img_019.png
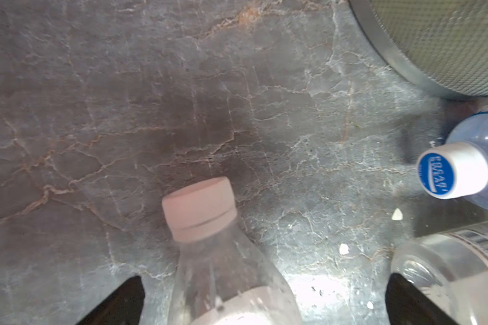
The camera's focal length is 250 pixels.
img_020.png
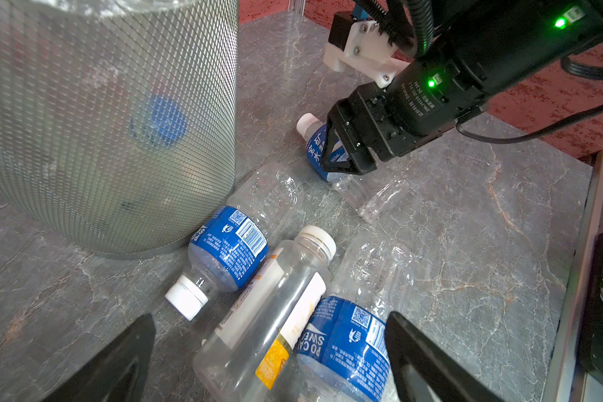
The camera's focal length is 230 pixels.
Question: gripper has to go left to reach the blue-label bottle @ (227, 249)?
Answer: yes

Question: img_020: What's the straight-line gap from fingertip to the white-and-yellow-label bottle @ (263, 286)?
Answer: The fingertips are 10 cm from the white-and-yellow-label bottle @ (263, 286).

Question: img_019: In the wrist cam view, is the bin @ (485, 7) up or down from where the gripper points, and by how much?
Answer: Estimate: 9 cm up.

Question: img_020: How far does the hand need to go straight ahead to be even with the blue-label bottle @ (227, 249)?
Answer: Something like 9 cm.

